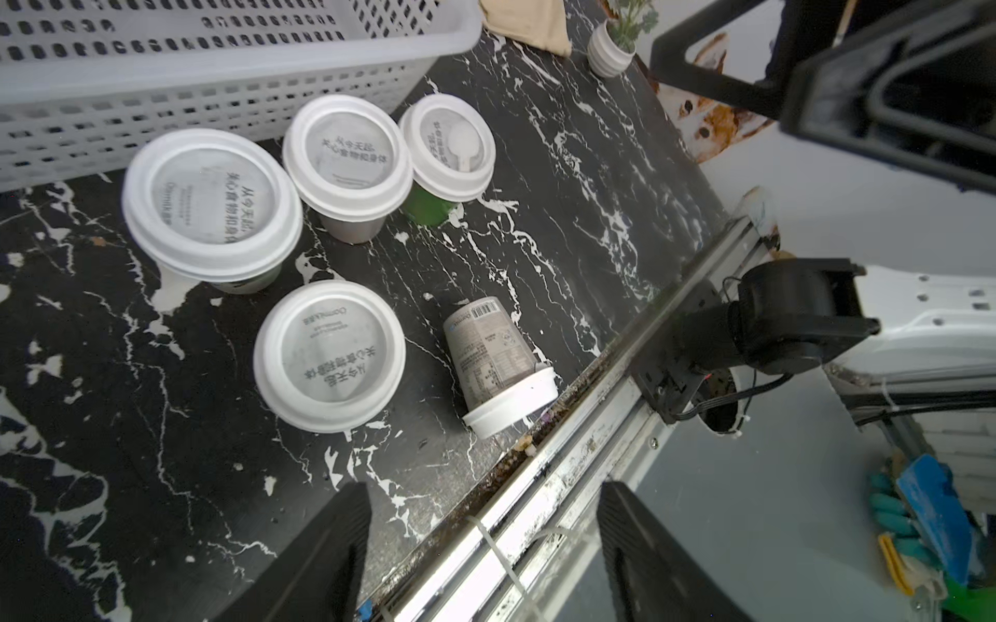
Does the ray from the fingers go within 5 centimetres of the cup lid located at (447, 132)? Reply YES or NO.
NO

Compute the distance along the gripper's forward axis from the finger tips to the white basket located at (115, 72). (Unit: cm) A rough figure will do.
about 10 centimetres

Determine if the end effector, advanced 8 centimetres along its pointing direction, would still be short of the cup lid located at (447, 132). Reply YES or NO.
YES

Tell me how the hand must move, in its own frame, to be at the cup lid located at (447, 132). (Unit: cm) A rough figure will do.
3 centimetres to the left, 8 centimetres up and 21 centimetres forward

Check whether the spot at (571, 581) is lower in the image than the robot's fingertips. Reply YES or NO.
YES

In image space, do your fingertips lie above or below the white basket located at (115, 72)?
below

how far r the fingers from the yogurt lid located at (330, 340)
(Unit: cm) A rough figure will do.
about 12 centimetres

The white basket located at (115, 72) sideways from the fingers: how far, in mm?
145 millimetres to the left

